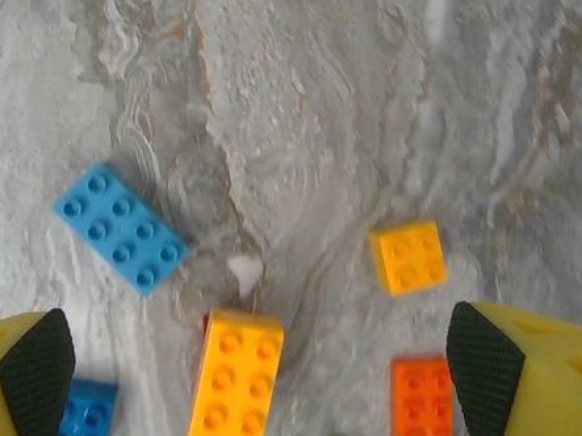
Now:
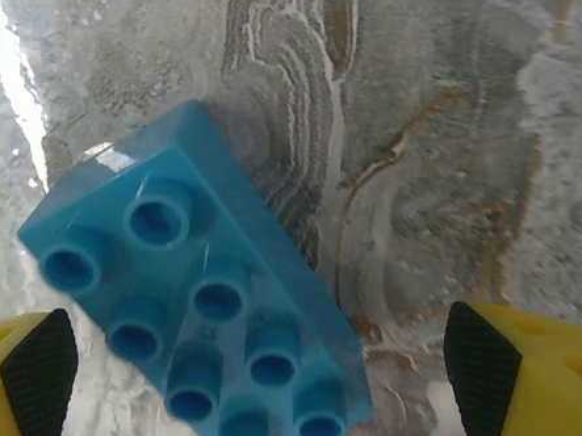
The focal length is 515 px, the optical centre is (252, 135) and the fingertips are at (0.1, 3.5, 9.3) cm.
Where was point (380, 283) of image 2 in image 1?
[190, 216]
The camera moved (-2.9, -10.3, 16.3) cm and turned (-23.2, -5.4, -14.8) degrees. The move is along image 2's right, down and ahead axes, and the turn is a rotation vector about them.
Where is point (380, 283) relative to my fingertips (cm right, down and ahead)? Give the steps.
Same point in image 1: (190, 216)
Lens distortion: small
Corrected for the turn = (190, 216) rotated by (23.2, 5.4, 14.8) degrees = (247, -6)
Disparity in y = -6 − 283 = -289 px
Pixels from centre = -6 − 135 = -141 px
Depth = (focal length × move down − pixels from centre × move ahead) / disparity = (515 × (-10.3) − (-141) × 16.3) / (-289) = (-5304.5 − (-2298.3)) / (-289) = -3006.2 / (-289) = 10.4 cm
Right of the camera = (x − centre x) × depth / focal length = (380 − 252) × 10.4 / 515 = 2.6 cm
Down from the camera = (y − centre y) × depth / focal length = (283 − 135) × 10.4 / 515 = 3.0 cm
From the fingertips = (right, down, depth) − fingertips = (2.6, 3.0, 10.4) − (0.1, 3.5, 9.3) = (2.5, -0.5, 1.1) cm
Between the fingers? maybe
